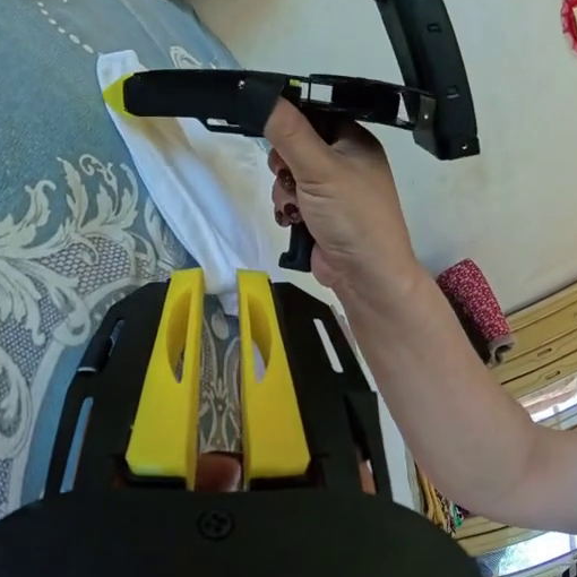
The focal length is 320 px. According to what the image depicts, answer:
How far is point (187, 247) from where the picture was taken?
19.8cm

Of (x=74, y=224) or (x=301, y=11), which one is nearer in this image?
(x=74, y=224)

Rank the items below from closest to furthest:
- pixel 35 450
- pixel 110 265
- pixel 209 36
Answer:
pixel 35 450 < pixel 110 265 < pixel 209 36

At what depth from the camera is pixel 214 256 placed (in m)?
0.206

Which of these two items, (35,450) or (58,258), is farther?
(58,258)

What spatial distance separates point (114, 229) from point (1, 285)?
7.2cm

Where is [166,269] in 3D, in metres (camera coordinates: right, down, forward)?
(-0.071, -0.011, 0.176)

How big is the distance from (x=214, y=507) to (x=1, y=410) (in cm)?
8.2

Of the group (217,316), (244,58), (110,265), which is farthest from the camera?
(244,58)

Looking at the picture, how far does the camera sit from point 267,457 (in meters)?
0.064

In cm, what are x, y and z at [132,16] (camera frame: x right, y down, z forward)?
(-16.3, -32.4, 25.9)

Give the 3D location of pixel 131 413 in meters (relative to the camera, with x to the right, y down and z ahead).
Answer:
(-0.036, 0.030, 0.065)

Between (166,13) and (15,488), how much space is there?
58.1 cm

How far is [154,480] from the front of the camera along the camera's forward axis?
2.24 inches

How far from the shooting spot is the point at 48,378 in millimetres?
90

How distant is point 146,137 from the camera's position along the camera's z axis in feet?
0.622

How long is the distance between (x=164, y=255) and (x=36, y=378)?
108 mm

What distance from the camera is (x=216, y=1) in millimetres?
499

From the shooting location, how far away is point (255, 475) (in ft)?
0.202

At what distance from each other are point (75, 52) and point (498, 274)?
170.9cm

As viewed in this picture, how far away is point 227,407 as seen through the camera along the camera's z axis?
0.600 ft

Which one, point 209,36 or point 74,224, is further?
point 209,36

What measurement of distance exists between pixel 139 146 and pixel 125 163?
0.021 m
